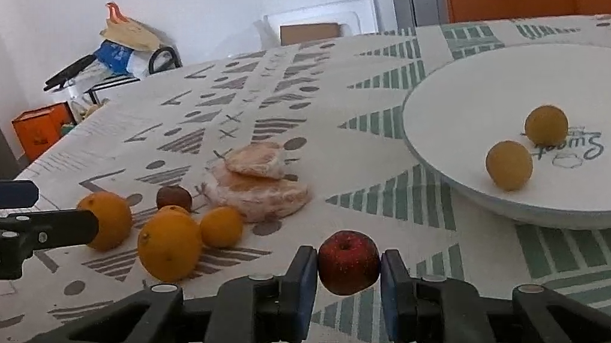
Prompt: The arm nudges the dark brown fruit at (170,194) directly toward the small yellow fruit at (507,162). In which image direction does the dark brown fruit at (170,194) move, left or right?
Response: Right

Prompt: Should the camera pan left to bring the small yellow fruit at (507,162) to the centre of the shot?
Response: No

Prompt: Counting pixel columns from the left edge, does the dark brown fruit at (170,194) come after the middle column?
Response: No

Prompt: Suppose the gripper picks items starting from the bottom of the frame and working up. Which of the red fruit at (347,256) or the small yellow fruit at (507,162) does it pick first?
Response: The red fruit

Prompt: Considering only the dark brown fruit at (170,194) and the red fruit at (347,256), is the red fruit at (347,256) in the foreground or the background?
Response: The foreground

